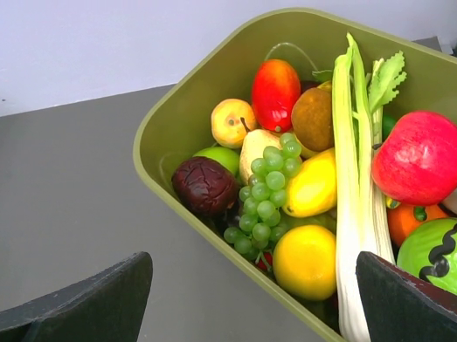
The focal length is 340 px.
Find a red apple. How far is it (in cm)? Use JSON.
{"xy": [422, 157], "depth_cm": 26.2}
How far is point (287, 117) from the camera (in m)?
0.389
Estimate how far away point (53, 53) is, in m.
0.575
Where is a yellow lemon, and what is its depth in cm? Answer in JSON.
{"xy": [310, 183], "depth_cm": 34.1}
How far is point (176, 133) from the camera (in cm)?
40.4
